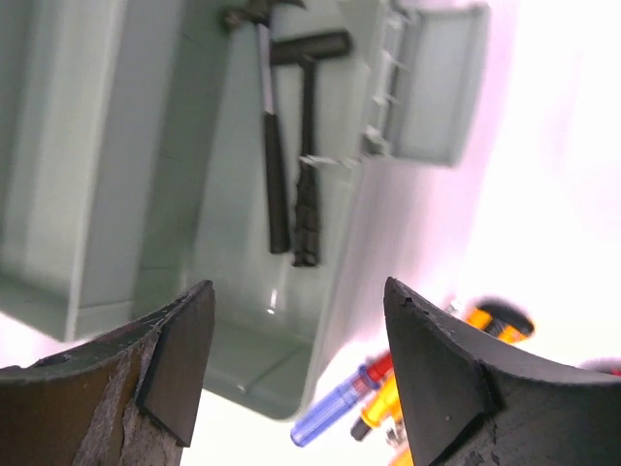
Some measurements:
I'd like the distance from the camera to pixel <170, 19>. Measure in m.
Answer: Around 0.248 m.
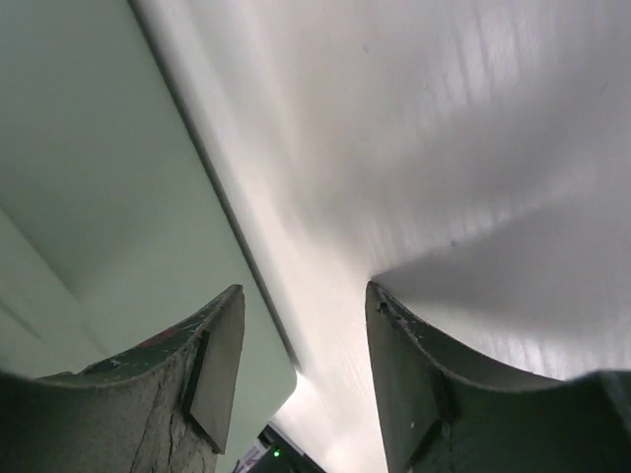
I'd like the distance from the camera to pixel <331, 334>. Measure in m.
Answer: Around 0.200 m.
